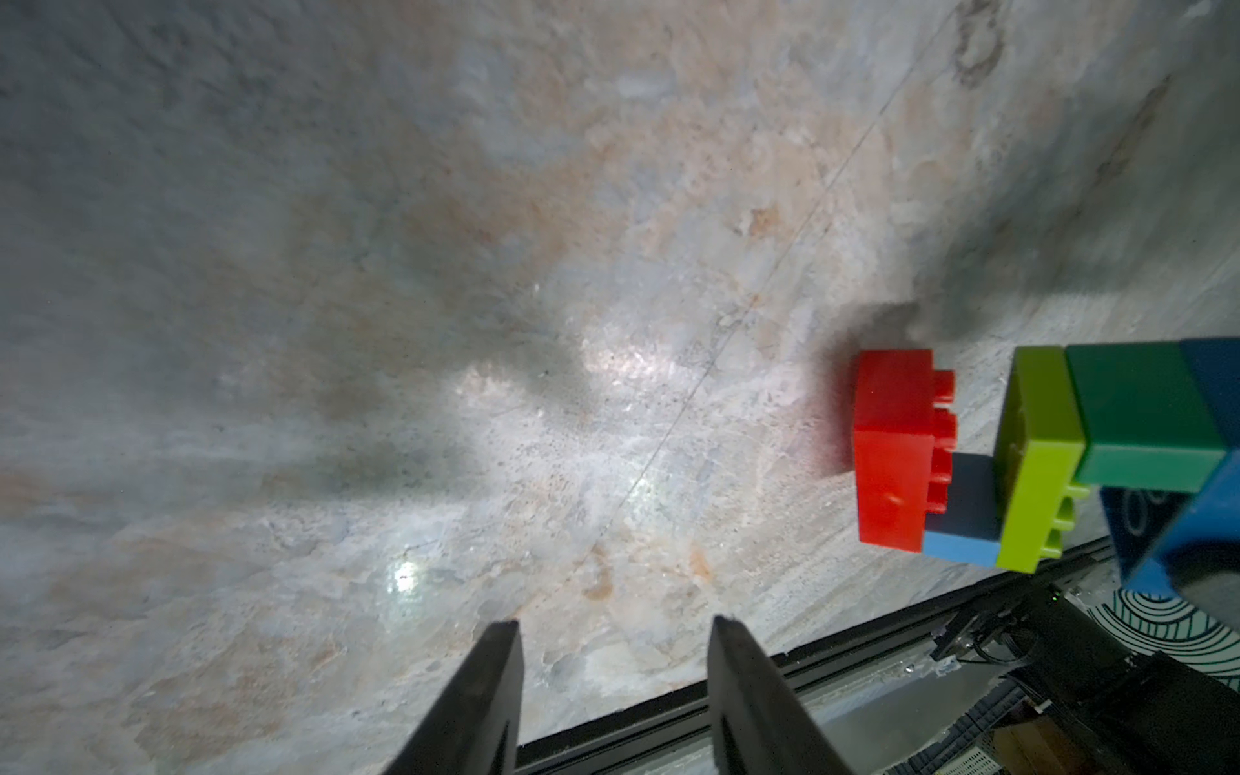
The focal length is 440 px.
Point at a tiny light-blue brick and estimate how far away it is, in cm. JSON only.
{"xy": [962, 534], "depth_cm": 14.3}
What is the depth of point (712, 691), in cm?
9.3
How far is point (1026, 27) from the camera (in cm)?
10.2
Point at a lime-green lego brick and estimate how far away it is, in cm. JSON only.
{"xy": [1040, 445], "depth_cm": 11.5}
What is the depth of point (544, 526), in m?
0.128
